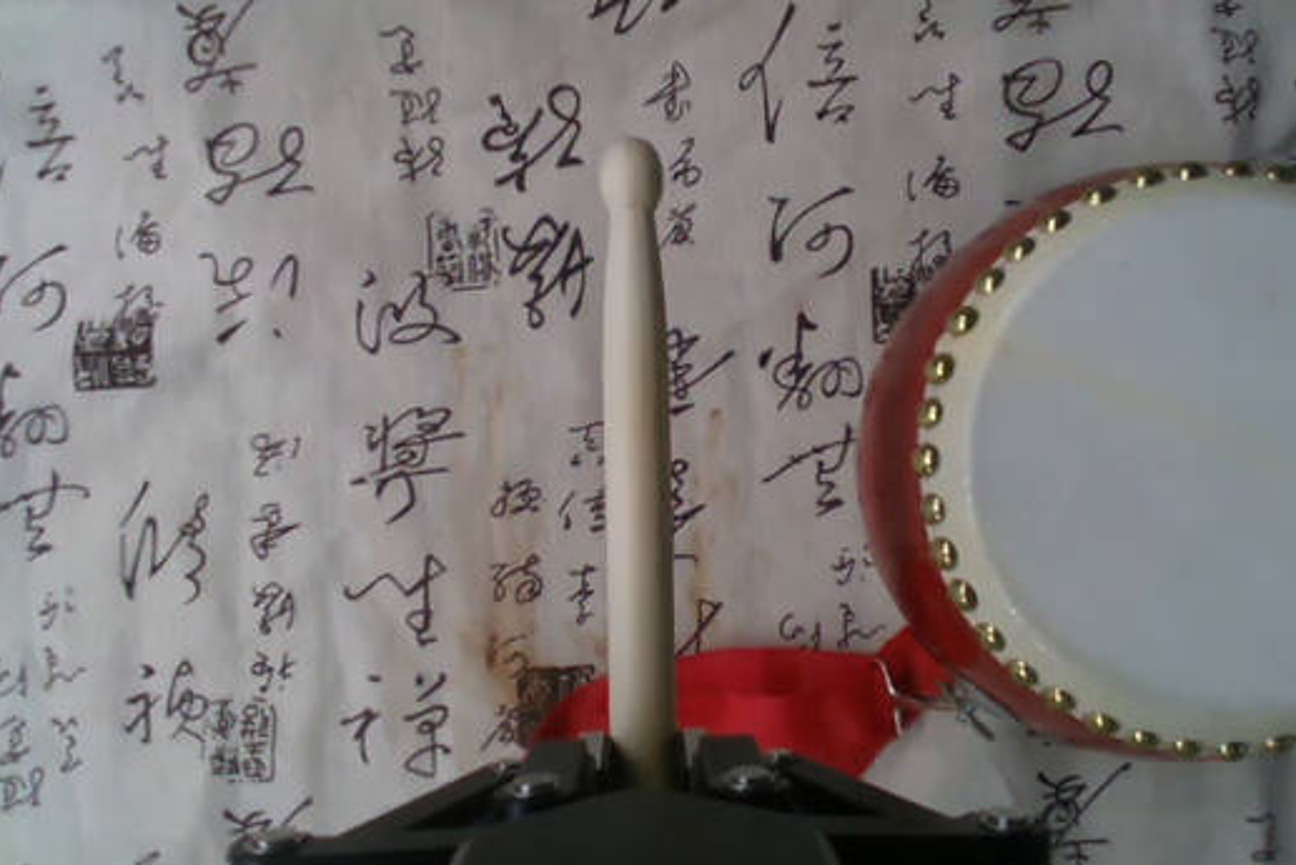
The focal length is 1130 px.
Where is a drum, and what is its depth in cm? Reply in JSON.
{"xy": [1181, 452], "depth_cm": 30.7}
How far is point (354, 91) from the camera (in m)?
0.437
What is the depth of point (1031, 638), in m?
0.310
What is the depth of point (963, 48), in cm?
42.5
